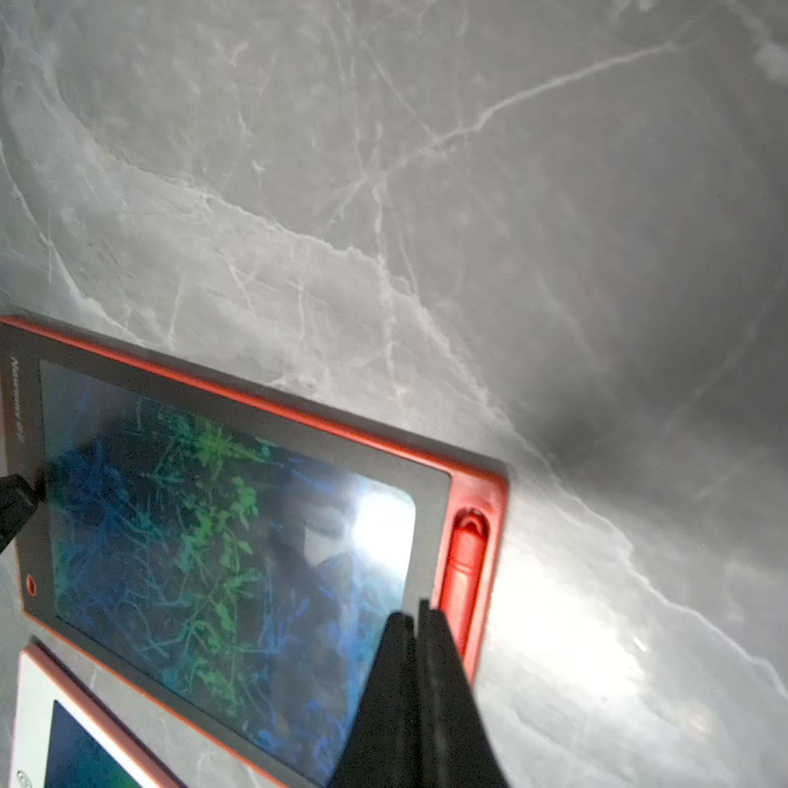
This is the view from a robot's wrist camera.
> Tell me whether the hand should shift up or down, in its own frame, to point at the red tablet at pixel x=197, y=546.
down
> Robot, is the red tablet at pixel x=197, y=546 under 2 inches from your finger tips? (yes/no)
no
